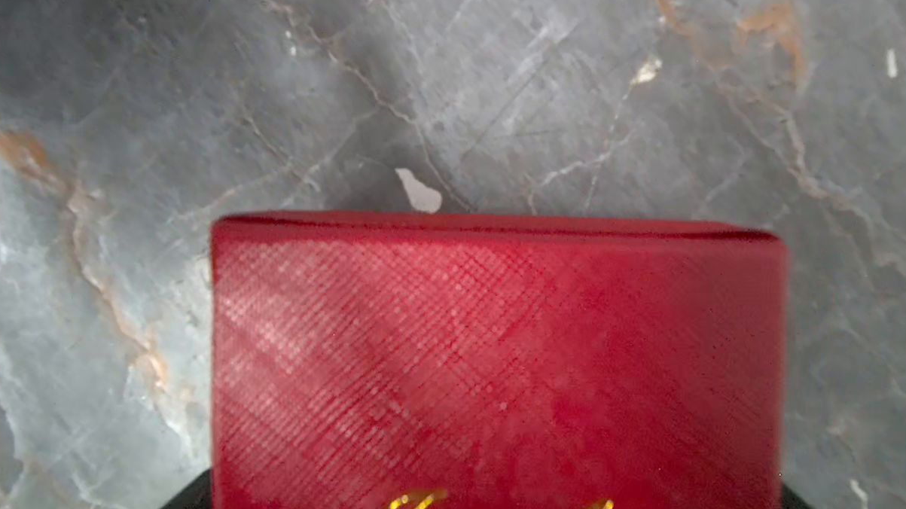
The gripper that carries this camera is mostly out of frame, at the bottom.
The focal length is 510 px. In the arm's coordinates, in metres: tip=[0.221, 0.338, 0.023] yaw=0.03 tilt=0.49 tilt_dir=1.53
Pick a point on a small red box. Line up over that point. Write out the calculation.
Small red box: pixel (498, 395)
Where the gripper would land: (484, 489)
Offset right in the picture: about 0.000 m
Offset up in the picture: about 0.024 m
Picture right, in the arm's axes = (cos(yaw), sin(yaw)) = (cos(0.03), sin(0.03)) = (1.000, 0.030)
Picture up, in the arm's axes = (-sin(yaw), cos(yaw)) = (-0.030, 1.000)
Move = offset right * picture right + offset up * picture up = 0.000 * (1.000, 0.030) + 0.024 * (-0.030, 1.000) = (-0.001, 0.024) m
New position = tip + move = (0.221, 0.338) + (-0.001, 0.024) = (0.220, 0.362) m
Distance to move = sqrt((-0.001)^2 + 0.024^2) = 0.024 m
Lined up before the move (within 0.02 m)? 0.024 >= 0.02, so no
